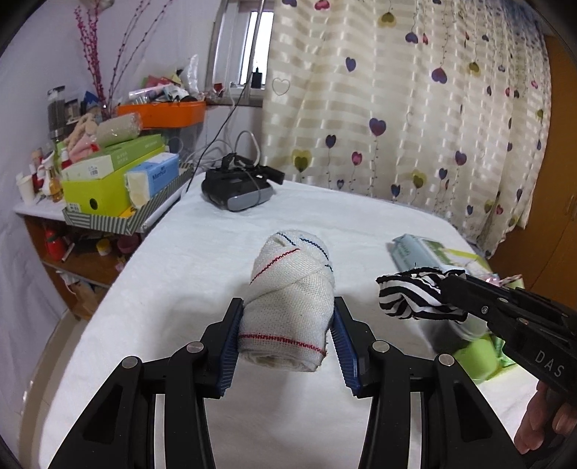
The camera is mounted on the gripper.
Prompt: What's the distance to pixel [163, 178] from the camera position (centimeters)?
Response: Around 42 centimeters.

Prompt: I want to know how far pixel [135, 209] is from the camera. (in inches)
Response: Around 16 inches.

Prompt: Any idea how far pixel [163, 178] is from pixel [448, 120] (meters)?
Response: Around 0.91 meters.

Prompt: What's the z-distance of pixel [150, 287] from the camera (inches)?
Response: Around 10 inches.

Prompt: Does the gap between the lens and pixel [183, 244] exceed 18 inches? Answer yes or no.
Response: No.

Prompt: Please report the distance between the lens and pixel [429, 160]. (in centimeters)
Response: Around 71 centimeters.

